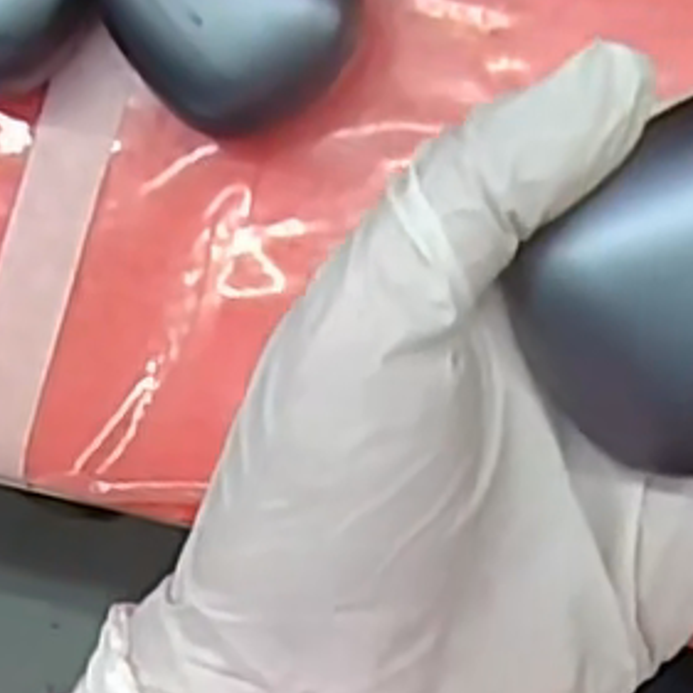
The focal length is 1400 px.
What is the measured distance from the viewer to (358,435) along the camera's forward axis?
0.617ft

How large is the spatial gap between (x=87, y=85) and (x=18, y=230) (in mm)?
37

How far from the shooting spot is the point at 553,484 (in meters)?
0.207

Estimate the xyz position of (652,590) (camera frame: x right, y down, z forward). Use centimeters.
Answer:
(4.8, 3.8, 21.7)

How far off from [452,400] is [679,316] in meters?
0.034

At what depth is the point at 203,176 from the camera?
0.327 metres

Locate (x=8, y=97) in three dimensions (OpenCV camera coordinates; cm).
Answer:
(-7.6, -5.6, 32.8)

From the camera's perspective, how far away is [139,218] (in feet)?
1.084

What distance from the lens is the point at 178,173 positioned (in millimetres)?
326

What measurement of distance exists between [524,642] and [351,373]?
0.051 metres

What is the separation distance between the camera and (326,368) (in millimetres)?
191

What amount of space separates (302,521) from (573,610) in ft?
0.152

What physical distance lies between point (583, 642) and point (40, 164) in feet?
0.611

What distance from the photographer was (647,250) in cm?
19.5

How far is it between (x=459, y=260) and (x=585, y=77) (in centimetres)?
3.1

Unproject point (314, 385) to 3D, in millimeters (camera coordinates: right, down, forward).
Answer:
(-4, 5, 191)

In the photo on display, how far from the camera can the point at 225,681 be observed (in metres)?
0.198

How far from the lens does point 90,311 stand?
1.089 feet
